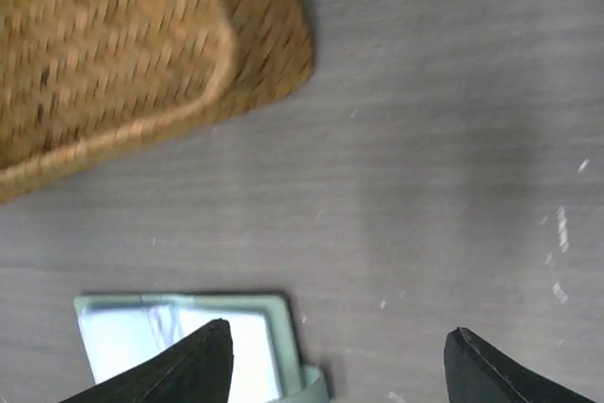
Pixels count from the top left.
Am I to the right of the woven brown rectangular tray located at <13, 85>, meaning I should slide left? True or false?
True
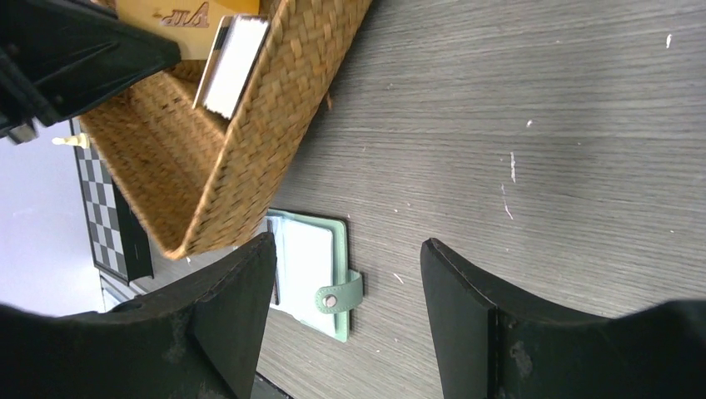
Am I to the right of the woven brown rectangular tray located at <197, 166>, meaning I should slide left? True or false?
True
